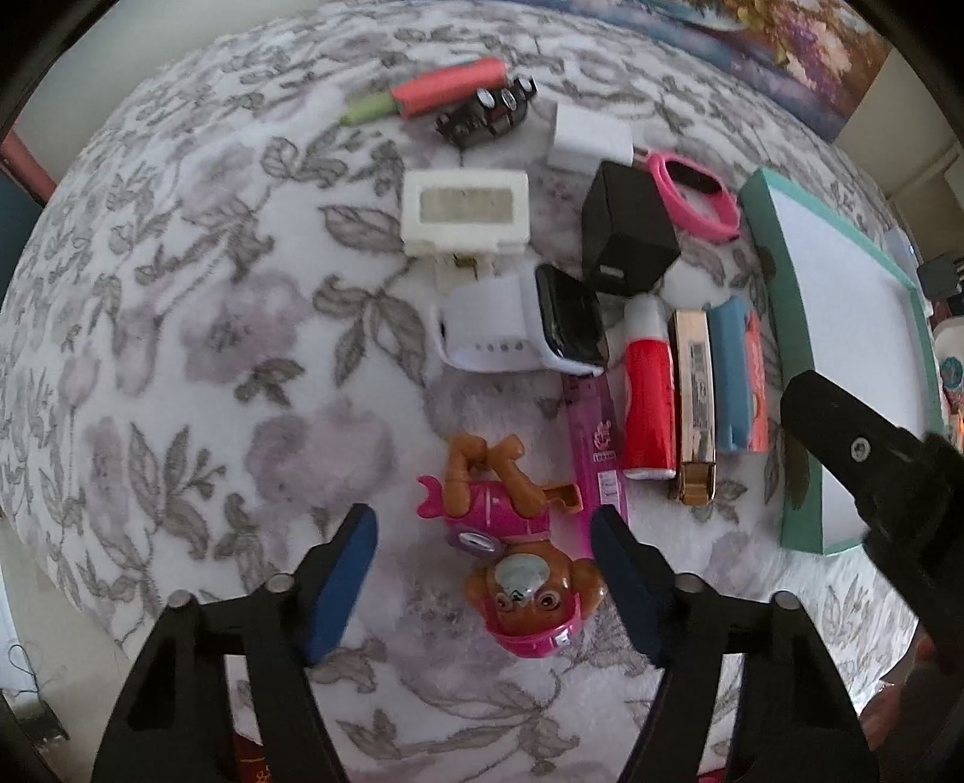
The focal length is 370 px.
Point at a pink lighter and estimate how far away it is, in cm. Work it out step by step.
Position in the image: (594, 433)
Edges: (573, 466), (618, 460)
Size in the image = √((618 − 573)² + (466 − 460)²) = 45 px
True size ≈ 1.7 cm
Distance = focal length × true size / size in the image = 370 × 1.7 / 45 = 14.0 cm
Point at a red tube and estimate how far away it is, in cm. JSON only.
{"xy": [647, 452], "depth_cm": 12.1}
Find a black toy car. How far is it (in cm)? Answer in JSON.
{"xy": [493, 112], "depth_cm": 13.6}
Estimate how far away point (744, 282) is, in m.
0.159
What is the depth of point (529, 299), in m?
0.098
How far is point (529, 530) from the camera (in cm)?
11.2
